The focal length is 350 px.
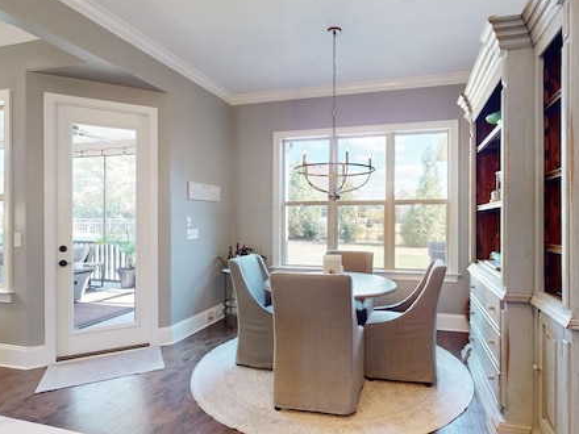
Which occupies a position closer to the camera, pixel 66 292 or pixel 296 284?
pixel 296 284

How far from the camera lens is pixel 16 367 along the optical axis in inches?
126

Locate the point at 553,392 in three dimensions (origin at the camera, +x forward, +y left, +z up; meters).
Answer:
(1.59, -1.30, -0.86)

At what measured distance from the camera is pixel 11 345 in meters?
3.25

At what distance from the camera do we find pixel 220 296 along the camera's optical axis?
459cm

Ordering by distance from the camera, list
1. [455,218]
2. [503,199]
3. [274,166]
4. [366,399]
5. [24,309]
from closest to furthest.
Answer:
[503,199] → [366,399] → [24,309] → [455,218] → [274,166]

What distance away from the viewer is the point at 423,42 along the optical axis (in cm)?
315

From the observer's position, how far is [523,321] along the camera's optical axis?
6.02 ft

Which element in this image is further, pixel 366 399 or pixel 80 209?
pixel 80 209

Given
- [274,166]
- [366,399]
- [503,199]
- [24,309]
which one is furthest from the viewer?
[274,166]

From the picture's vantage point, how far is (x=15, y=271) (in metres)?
3.24

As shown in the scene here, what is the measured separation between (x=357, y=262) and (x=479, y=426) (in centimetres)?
189

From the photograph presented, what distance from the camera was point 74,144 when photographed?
136 inches

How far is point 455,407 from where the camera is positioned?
2287 mm

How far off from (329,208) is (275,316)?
93.4 inches

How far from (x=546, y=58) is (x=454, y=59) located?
1.80 metres

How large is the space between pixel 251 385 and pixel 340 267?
3.84ft

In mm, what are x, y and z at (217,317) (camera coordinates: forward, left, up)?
(4517, 883, -1276)

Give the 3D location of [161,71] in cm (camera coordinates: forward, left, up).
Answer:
(359, 124, 144)

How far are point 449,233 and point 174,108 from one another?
3325mm

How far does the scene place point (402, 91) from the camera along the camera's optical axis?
4.04m

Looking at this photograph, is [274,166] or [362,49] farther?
[274,166]

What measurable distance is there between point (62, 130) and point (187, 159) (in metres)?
1.12
